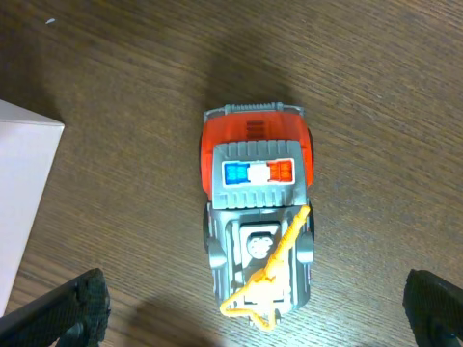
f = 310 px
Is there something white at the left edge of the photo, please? Yes, there is.
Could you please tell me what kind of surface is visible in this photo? It is a dark brown surface with a wood-grain look.
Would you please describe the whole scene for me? A toy truck in red and grey, with a blue, white and red light bar on its roof and a yellow-orange piece at one end, sits on a brown wood-grain surface. Part of a white object shows at the left edge. Two dark gripper tips are visible in the lower corners.
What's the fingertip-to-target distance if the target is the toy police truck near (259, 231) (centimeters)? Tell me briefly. The fingertips are 3.9 cm from the toy police truck near (259, 231).
